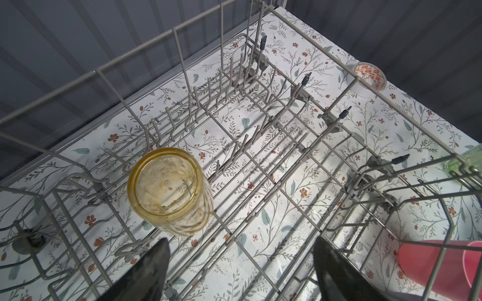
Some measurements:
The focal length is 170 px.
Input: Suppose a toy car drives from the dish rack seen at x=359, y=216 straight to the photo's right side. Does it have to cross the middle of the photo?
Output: no
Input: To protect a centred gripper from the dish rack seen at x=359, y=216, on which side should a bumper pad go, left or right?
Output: right
